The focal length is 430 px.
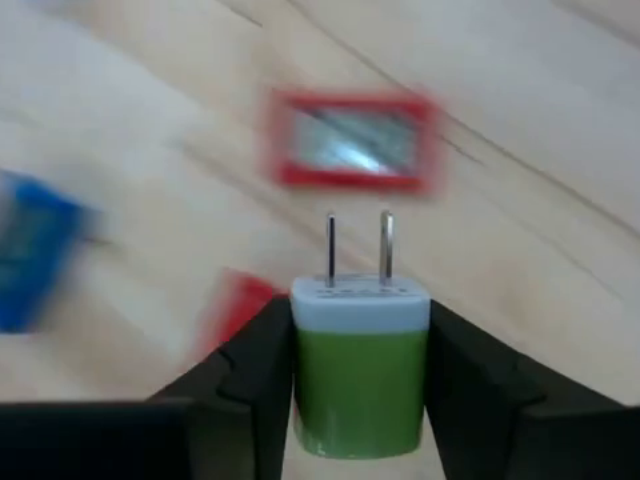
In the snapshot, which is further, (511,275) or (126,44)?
(126,44)

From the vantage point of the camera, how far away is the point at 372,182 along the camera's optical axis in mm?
173

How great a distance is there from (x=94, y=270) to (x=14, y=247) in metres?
0.034

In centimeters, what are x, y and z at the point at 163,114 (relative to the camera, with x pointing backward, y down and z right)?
(-19.8, -5.8, -7.2)

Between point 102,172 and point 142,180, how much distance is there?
2.1cm

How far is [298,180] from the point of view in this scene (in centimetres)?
18.1

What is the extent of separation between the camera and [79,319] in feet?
0.626

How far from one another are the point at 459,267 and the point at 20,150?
0.696 ft

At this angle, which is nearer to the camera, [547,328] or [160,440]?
[160,440]

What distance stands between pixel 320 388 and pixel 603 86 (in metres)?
0.163

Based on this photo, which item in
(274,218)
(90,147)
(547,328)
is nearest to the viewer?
(547,328)

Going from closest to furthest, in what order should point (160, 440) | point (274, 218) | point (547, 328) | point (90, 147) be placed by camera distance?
point (160, 440) → point (547, 328) → point (274, 218) → point (90, 147)

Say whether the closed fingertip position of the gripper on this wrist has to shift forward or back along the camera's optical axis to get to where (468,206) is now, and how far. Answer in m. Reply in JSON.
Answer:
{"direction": "forward", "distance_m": 0.061}

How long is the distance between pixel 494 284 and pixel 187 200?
13.2 cm

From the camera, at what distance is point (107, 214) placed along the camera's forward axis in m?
0.196

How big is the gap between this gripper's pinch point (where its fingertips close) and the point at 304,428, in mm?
31

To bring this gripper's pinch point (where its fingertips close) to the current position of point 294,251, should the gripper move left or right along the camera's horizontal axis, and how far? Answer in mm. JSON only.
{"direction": "left", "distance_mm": 20}

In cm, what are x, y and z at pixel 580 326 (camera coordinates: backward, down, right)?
(-15.7, 3.1, 9.5)

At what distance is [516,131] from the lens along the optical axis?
17.1 centimetres

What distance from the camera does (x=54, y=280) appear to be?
0.608ft

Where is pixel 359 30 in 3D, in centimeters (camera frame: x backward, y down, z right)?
(-18.8, -9.1, 1.7)

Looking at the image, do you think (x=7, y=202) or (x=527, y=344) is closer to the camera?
(x=527, y=344)

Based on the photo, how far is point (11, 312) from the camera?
0.592 ft

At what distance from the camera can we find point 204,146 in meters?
0.192

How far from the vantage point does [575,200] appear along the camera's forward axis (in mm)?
163

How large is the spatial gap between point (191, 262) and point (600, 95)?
17.7 centimetres

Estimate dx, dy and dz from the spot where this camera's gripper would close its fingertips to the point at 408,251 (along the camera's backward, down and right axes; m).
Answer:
(-0.062, -0.015, 0.026)
